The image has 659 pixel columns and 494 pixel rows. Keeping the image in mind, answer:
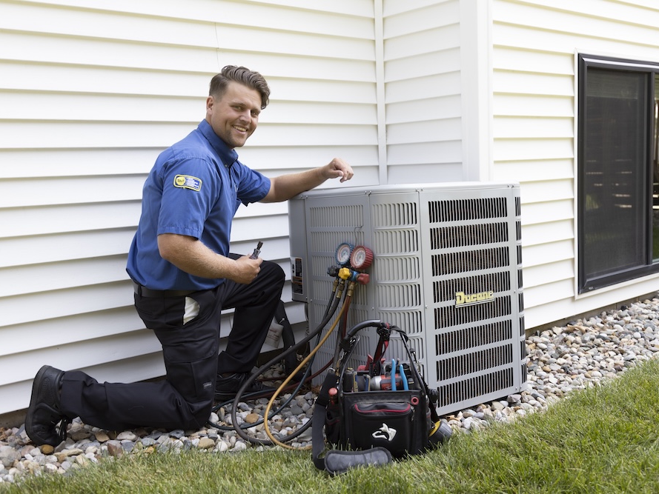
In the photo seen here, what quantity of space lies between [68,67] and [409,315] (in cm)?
187

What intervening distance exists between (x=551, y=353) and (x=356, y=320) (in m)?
1.60

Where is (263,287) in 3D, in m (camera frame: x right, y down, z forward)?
(-0.33, 0.20, 3.48)

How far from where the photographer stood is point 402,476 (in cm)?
229

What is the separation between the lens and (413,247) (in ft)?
9.85

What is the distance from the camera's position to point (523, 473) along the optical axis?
228 centimetres

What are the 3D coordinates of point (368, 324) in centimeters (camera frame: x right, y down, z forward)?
(15, 31, 277)

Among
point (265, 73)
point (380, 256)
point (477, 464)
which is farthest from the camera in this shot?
point (265, 73)

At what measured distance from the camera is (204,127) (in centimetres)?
317

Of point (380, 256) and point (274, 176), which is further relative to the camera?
point (274, 176)

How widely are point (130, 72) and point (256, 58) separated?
0.74 m

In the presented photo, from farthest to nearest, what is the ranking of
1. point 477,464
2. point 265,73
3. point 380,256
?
point 265,73 → point 380,256 → point 477,464

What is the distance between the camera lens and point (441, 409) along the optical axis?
313 centimetres

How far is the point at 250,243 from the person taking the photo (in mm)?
3838

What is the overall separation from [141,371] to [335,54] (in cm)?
208

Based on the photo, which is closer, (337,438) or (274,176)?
(337,438)

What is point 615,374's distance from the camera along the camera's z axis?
3817 mm

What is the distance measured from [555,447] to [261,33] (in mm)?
2554

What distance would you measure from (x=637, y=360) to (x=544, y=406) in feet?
3.26

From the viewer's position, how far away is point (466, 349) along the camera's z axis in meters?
3.19

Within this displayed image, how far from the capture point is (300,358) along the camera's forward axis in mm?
3968

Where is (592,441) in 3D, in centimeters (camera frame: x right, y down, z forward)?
(94, 70, 252)

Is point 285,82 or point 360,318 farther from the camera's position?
point 285,82
